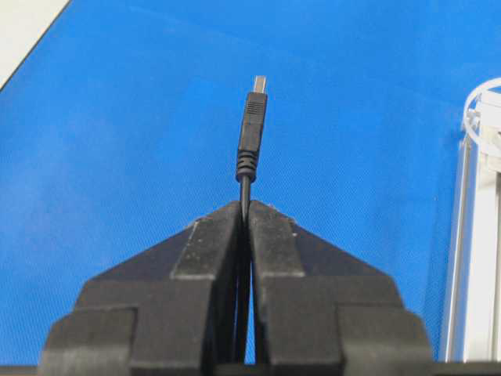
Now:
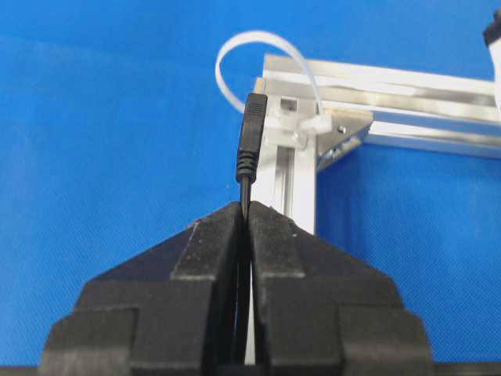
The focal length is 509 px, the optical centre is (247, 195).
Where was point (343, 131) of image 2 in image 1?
out of view
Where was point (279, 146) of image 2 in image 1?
[497, 173]
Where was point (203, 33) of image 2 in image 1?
[411, 59]
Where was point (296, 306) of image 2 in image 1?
on the gripper
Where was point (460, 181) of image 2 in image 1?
out of view
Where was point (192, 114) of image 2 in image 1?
[402, 131]
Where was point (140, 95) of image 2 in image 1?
[358, 108]
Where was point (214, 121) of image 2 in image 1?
[422, 140]
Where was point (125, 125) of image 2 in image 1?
[346, 132]
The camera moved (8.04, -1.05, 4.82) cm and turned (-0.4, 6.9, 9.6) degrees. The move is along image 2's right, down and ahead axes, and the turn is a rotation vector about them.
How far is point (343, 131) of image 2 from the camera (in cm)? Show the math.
In image 1: out of view, so can't triangulate
Depth by eye ≈ 25.2 cm
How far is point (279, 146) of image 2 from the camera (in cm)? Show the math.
In image 1: (497, 173)
Lens distortion: small
Without the rotation = (497, 173) rotated by (0.4, -6.9, -9.6) degrees = (418, 136)
Disparity in x = 418 - 279 = 139 px
Pixels from centre = 418 - 247 = 171 px
Depth = (focal length × move right - pixels from centre × move ahead) / disparity = (509 × 8.04 - 171 × 4.82) / 139 = (4092.36 - 824.22) / 139 = 3268.14 / 139 = 23.5 cm
